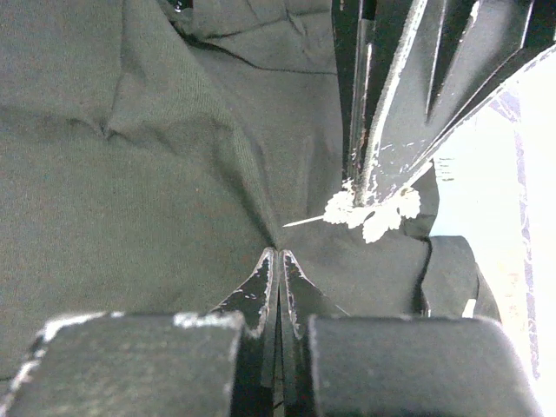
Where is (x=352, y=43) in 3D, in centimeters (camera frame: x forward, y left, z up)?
(11.9, -2.5, 5.9)

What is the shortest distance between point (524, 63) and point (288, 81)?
152 millimetres

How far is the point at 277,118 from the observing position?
224 mm

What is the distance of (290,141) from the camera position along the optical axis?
0.22m

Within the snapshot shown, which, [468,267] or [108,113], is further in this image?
[468,267]

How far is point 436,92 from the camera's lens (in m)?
0.11

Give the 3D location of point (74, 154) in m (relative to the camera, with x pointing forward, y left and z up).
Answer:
(0.162, 0.099, 0.028)

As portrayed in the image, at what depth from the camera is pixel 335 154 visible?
0.781 ft

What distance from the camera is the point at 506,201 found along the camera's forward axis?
39.1 centimetres

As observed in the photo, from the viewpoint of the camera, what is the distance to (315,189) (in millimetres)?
227

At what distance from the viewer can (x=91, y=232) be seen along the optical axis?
0.16 m

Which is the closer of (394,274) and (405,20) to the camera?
(405,20)

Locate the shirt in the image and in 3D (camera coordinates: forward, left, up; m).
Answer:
[131, 174], at (0.175, 0.077, 0.020)

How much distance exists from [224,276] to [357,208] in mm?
97

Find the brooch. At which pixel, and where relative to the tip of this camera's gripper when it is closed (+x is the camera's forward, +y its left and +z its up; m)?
(369,211), offset (-0.020, -0.035, 0.020)

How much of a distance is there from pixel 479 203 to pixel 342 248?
0.21 meters

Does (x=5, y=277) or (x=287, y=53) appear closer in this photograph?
(x=5, y=277)

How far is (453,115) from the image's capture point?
0.12m

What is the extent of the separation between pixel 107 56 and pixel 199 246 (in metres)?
0.11
